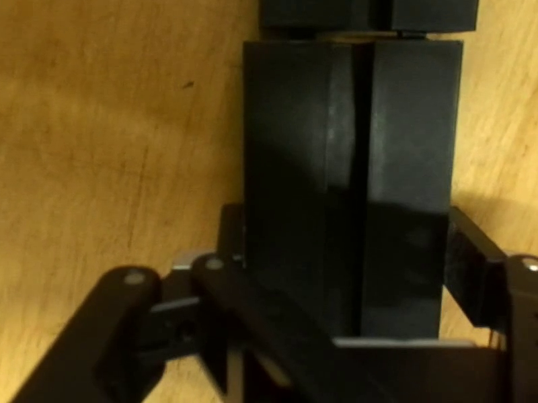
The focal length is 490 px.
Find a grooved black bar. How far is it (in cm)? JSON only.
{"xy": [417, 64], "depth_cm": 13.7}
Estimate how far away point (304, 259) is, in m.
0.150
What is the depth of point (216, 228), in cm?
16.8
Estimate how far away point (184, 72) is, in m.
0.157
